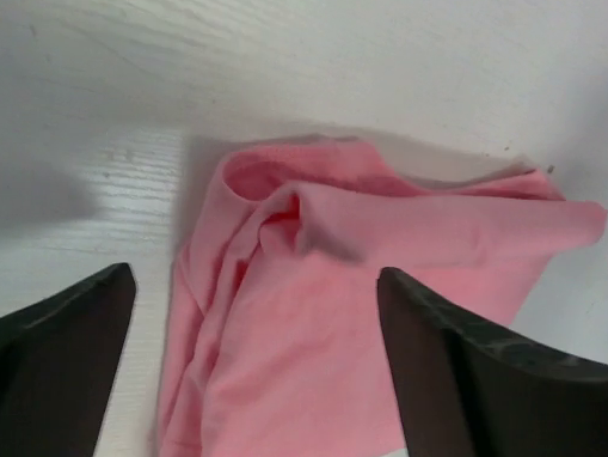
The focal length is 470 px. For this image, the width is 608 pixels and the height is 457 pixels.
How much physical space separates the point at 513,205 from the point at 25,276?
22.5 centimetres

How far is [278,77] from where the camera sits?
174mm

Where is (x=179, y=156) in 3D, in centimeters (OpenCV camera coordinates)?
(-4.5, -2.6, 16.8)

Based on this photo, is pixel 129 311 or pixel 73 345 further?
pixel 129 311

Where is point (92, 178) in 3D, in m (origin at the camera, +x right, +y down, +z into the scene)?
(-0.072, -0.017, 0.155)

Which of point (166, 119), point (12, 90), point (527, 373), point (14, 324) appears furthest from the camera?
point (166, 119)

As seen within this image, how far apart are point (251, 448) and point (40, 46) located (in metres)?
0.193

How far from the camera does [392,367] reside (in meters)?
0.136

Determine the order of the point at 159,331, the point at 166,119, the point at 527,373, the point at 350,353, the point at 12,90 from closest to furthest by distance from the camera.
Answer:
the point at 527,373 → the point at 12,90 → the point at 166,119 → the point at 159,331 → the point at 350,353

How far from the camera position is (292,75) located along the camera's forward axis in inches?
6.97

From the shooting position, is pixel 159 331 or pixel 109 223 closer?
pixel 109 223

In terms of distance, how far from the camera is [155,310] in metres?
0.196

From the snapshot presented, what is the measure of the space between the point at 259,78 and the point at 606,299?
45.9 centimetres

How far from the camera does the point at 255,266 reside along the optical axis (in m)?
0.183

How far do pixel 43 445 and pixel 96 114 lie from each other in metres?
0.098

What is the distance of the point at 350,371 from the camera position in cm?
25.2

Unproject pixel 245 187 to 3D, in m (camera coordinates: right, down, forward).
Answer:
(-0.023, -0.016, 0.185)

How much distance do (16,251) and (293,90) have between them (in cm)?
11.6

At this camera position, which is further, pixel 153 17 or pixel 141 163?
pixel 141 163

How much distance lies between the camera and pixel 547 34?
24.2cm

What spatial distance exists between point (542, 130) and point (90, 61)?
250mm

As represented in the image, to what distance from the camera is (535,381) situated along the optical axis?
6.4 cm

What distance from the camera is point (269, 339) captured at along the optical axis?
206 mm
